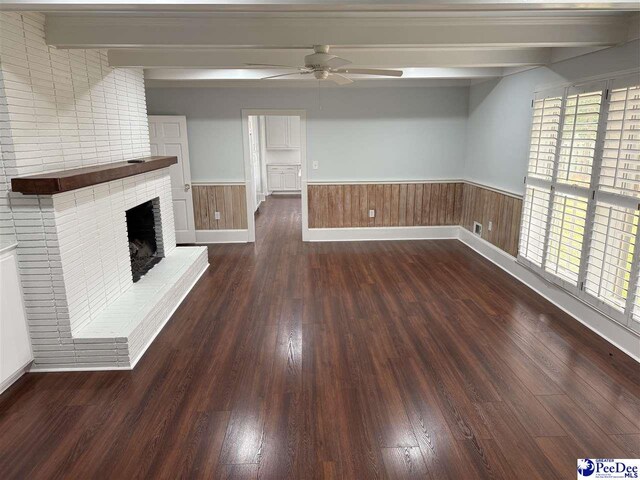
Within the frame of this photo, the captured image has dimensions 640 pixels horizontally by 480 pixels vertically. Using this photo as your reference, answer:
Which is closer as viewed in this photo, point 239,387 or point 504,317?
point 239,387

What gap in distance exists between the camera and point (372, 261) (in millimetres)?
5504

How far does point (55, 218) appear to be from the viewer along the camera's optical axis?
9.03 feet

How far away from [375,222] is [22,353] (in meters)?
4.89

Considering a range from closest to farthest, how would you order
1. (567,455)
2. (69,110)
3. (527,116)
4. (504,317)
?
(567,455), (69,110), (504,317), (527,116)

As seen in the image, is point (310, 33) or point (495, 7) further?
point (310, 33)

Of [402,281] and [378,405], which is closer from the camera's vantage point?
[378,405]

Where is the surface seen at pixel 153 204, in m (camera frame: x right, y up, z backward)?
(-1.88, 0.40, -4.65)

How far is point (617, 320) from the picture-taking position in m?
3.21

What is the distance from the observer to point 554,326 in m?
3.59

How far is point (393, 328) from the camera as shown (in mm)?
3576

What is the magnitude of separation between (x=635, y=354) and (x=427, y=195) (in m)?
3.89

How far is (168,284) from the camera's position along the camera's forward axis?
13.1ft

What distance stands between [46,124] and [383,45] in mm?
2571

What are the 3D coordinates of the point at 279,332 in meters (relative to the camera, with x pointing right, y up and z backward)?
(-0.35, -0.79, -3.53)

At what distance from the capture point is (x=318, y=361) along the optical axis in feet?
10.0

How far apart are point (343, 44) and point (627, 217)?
2.54 m

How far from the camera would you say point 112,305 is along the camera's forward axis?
11.4 feet

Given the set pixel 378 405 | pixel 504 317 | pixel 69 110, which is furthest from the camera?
pixel 504 317

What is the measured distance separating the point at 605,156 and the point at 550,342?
1.56 m

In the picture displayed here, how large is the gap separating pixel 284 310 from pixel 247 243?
2.69m

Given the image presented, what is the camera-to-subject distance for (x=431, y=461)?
2111 mm

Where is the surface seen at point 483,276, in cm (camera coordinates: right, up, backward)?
(194, -43, -488)
